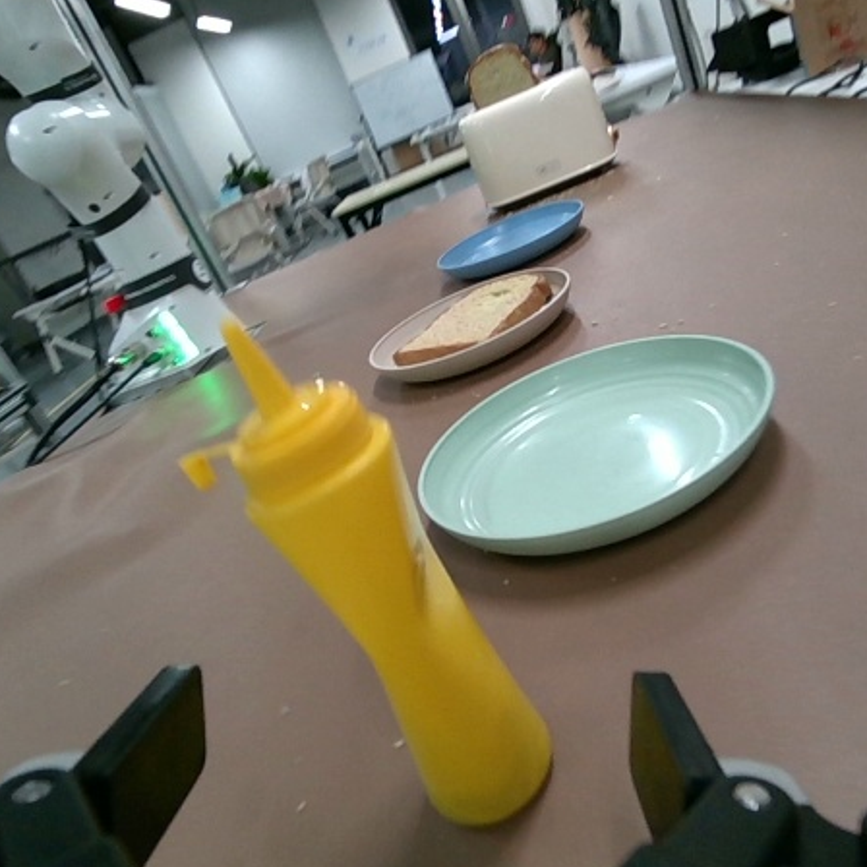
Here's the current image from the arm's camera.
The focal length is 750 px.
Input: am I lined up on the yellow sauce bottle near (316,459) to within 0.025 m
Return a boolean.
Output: False
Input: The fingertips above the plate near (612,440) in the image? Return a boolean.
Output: False.
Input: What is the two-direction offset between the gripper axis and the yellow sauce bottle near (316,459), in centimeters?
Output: You'd move 2.8 cm left and 4.5 cm up.
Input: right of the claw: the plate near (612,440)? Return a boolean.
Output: True
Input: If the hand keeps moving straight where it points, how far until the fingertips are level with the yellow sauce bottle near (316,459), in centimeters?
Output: Around 3.1 cm to go.
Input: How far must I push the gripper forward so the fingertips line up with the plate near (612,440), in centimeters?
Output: The plate near (612,440): 26.5 cm.
